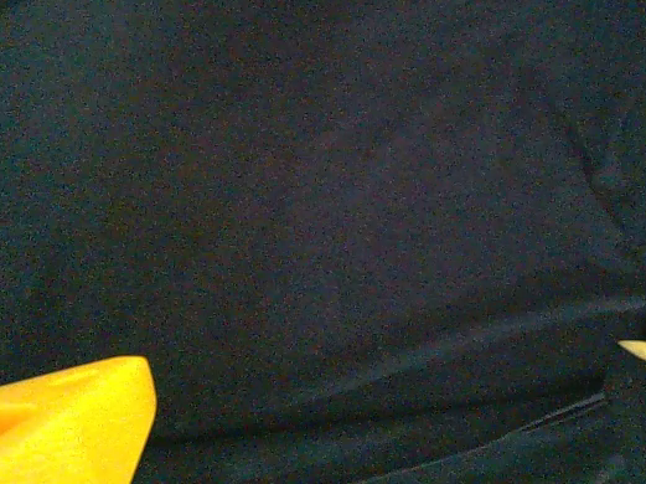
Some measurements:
Input: Project the fingertip-to-black cloth near [375, 179] vector onto the approach axis: how long is it?
Output: 7.3 inches.
Input: Verify: TCP axis passes within 1 inch of the black cloth near [375, 179].
Output: No.
